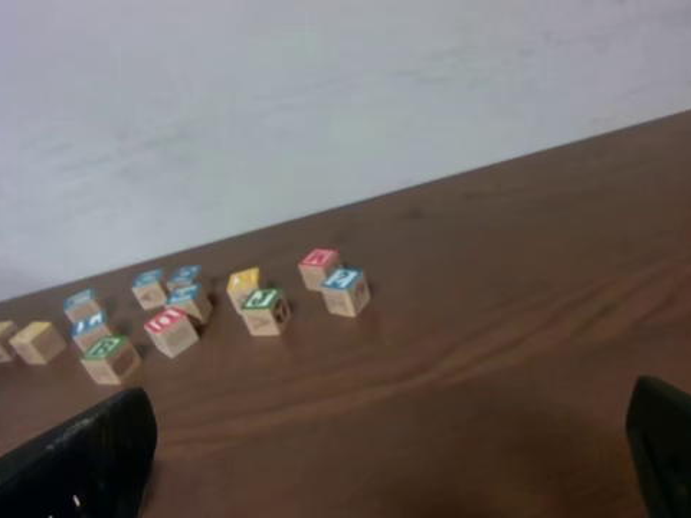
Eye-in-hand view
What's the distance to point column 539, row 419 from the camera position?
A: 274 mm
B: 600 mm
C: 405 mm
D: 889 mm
A
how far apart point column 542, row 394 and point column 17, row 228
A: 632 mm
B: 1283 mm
A
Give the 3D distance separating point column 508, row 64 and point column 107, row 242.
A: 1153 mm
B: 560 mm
B
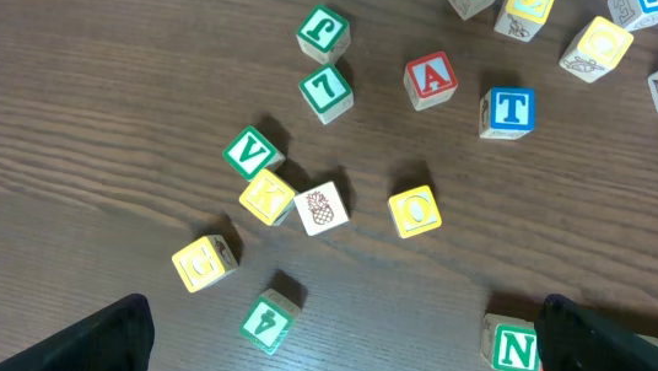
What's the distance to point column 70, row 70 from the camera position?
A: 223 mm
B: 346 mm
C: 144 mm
B
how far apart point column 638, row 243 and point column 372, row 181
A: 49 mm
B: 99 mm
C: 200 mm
C
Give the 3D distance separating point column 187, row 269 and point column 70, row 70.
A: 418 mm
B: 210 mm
B
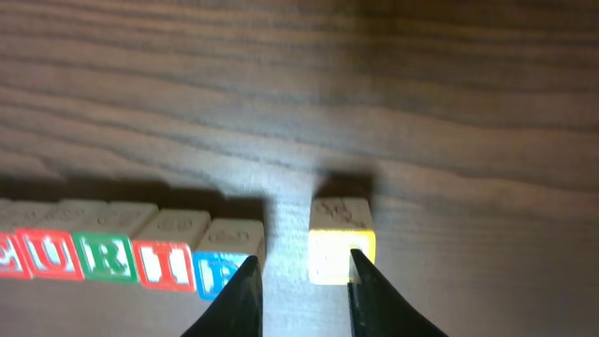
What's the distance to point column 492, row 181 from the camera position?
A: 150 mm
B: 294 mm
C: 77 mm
A
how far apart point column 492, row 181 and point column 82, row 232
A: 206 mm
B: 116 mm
A
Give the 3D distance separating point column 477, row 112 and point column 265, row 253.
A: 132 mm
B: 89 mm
A
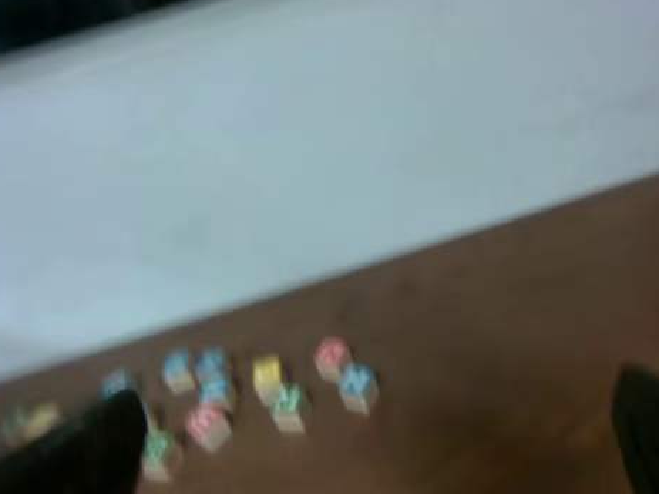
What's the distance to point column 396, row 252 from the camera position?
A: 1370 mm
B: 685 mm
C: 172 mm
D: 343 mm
B
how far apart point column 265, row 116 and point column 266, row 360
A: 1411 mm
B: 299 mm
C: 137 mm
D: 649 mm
B
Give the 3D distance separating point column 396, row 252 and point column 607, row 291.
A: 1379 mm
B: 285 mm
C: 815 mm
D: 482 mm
B
